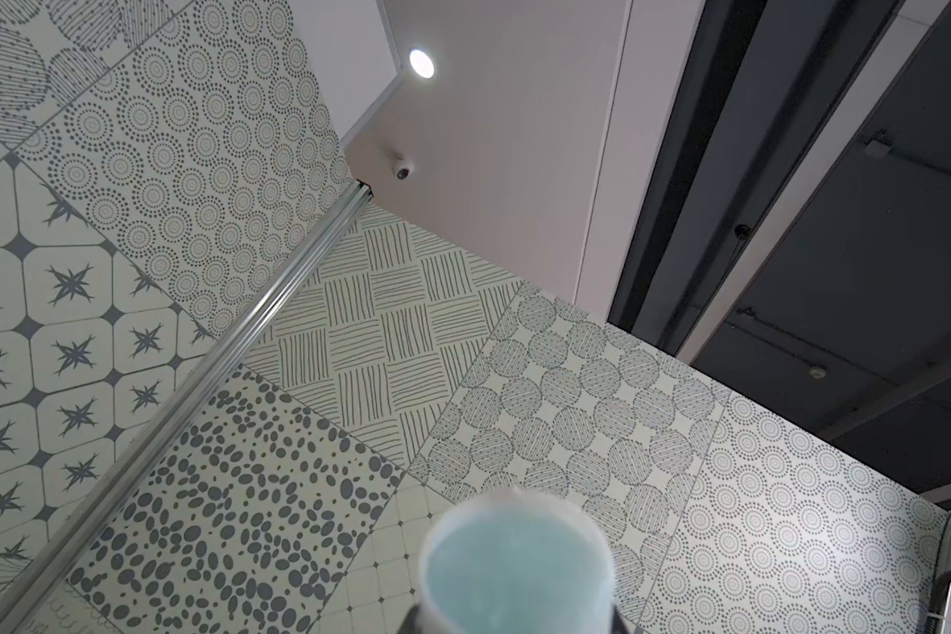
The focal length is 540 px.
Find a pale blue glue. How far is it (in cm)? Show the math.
Pixel: (513, 575)
Edge pixels: (456, 626), (577, 533)
Size in pixels = √((577 - 456)² + (626 - 533)²) = 153 px
True size ≈ 1.8 cm
Depth = focal length × true size / size in pixels = 540 × 1.8 / 153 = 6.4 cm
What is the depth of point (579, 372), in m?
0.846
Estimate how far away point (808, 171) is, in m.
1.904
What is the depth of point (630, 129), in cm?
227.7
